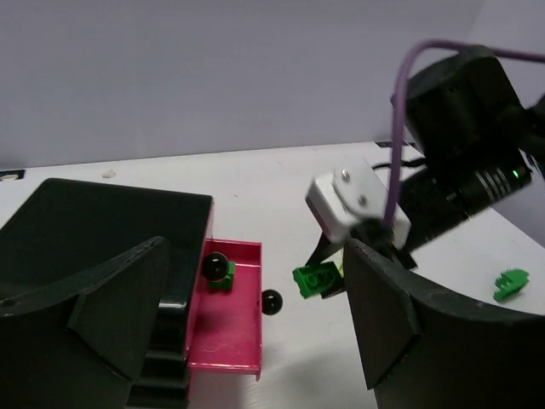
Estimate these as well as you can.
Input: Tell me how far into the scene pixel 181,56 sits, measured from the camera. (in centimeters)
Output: ~64.0 centimeters
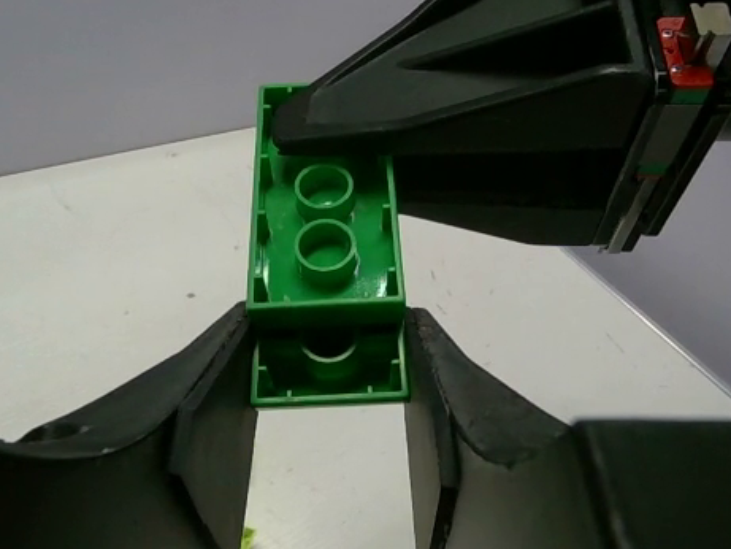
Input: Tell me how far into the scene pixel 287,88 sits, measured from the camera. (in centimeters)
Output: ~15.0 centimeters
